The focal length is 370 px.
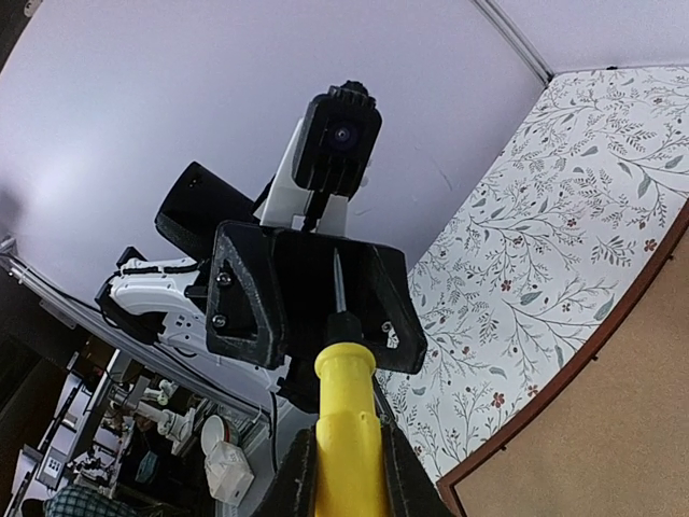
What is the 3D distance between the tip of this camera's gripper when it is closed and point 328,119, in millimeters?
141

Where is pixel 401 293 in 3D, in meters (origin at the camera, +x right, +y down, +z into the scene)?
(0.025, 0.017, 0.165)

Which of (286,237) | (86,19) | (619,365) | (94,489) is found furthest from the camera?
(94,489)

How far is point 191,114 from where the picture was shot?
1.913 feet

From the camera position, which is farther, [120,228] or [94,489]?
[94,489]

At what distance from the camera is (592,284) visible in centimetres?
35.5

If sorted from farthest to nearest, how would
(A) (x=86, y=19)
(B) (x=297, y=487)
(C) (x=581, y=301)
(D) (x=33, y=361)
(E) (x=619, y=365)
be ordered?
1. (D) (x=33, y=361)
2. (A) (x=86, y=19)
3. (C) (x=581, y=301)
4. (E) (x=619, y=365)
5. (B) (x=297, y=487)

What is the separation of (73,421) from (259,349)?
172.97 inches

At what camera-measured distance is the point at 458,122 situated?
0.699 m

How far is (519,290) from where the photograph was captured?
17.62 inches

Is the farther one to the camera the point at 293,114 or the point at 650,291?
the point at 293,114

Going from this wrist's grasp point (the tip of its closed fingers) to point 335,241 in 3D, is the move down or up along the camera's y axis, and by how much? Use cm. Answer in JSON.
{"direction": "up", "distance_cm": 6.0}

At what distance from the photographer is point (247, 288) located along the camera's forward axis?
0.140m

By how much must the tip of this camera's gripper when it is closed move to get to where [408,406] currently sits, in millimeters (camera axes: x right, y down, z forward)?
(88, 162, 399)

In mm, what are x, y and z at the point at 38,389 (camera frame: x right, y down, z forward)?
(-3824, 1645, 3233)

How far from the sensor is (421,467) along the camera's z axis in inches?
2.80

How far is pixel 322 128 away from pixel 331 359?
0.370ft

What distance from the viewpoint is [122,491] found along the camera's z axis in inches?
93.19

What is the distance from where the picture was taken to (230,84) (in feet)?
1.911

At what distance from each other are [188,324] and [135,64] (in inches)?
18.57

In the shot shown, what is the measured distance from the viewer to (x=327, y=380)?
101 mm

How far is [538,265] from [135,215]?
68.4 centimetres

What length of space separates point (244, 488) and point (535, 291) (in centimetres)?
71.3

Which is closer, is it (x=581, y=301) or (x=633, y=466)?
(x=633, y=466)

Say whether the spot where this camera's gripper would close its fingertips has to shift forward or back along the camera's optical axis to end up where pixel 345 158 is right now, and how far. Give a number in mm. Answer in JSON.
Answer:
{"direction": "forward", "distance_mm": 89}

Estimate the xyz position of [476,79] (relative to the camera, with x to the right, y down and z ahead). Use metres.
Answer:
(0.273, -0.371, 0.675)

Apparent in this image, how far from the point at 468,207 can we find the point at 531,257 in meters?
0.217
